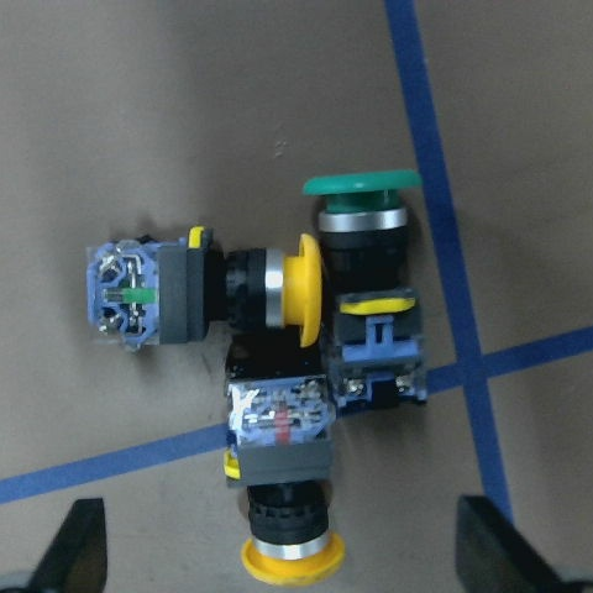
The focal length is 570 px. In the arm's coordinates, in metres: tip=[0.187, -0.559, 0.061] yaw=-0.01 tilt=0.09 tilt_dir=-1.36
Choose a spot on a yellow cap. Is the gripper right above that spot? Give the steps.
Yellow cap: pixel (287, 573)
Spot straight below the gripper: (273, 445)
Gap right in the image: about 0.004 m
Gap up in the image: about -0.048 m
Image right, in the arm's axes = (cos(yaw), sin(yaw)) = (cos(-0.01), sin(-0.01)) = (1.000, -0.010)
Image up, in the arm's axes = (-sin(yaw), cos(yaw)) = (0.010, 1.000)
Move = gap right * image right + gap up * image up = 0.004 * (1.000, -0.010) + (-0.048) * (0.010, 1.000) = (0.004, -0.048) m
Goal = tip + move = (0.187, -0.559) + (0.004, -0.048) = (0.191, -0.607) m
Distance to move = sqrt(0.004^2 + (-0.048)^2) = 0.048 m
Lined up (within 0.02 m)? 0.048 >= 0.02, so no
